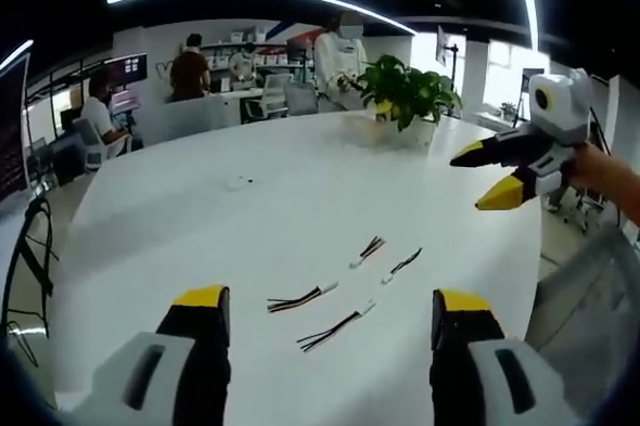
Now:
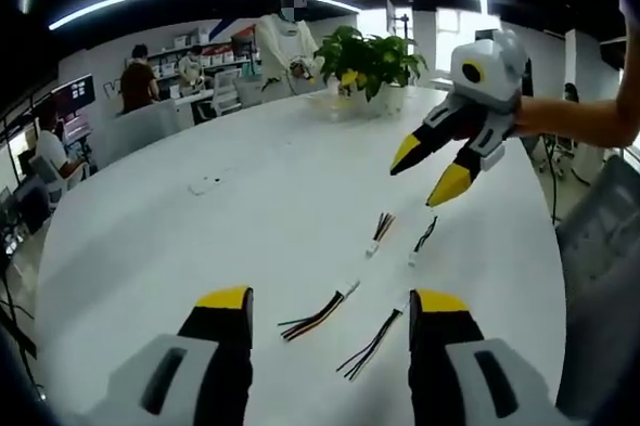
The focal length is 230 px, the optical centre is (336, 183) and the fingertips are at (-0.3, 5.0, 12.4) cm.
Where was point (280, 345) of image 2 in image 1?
[264, 314]
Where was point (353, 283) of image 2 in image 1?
[331, 283]
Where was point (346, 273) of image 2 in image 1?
[328, 275]
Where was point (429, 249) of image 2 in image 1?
[405, 274]
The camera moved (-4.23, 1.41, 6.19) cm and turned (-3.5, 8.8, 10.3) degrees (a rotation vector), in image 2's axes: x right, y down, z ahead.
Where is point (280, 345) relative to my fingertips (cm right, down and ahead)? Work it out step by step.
Match in image 1: (264, 314)
Lens distortion: large, but it has little effect on this depth
Without the rotation = (264, 314) rotated by (3.5, -8.8, -10.3) degrees = (251, 316)
Disparity in x = 251 − 280 = -29 px
Pixels from centre = 251 − 336 = -85 px
Depth = (focal length × move right − pixels from centre × move ahead) / disparity = (230 × (-4.23) − (-85) × 6.19) / (-29) = (-972.9 − (-526.15)) / (-29) = -446.75 / (-29) = 15.4 cm
Right of the camera ≈ -4.7 cm
Down from the camera ≈ 13.7 cm
From the fingertips = (right, down, depth) − fingertips = (-4.7, 13.7, 15.4) − (-0.3, 5.0, 12.4) = (-4.4, 8.7, 3.0) cm
Would the fingertips close on that exact spot? no
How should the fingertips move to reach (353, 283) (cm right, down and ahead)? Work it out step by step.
Match in image 1: (331, 283)
Lens distortion: small
Without the rotation = (331, 283) rotated by (3.5, -8.8, -10.3) degrees = (313, 270)
Disparity in x = 313 − 353 = -40 px
Pixels from centre = 313 − 336 = -23 px
Depth = (focal length × move right − pixels from centre × move ahead) / disparity = (230 × (-4.23) − (-23) × 6.19) / (-40) = (-972.9 − (-142.37)) / (-40) = -830.53 / (-40) = 20.8 cm
Right of the camera ≈ 1.6 cm
Down from the camera ≈ 9.7 cm
From the fingertips = (right, down, depth) − fingertips = (1.6, 9.7, 20.8) − (-0.3, 5.0, 12.4) = (1.9, 4.7, 8.4) cm
Would the fingertips close on that exact spot? no
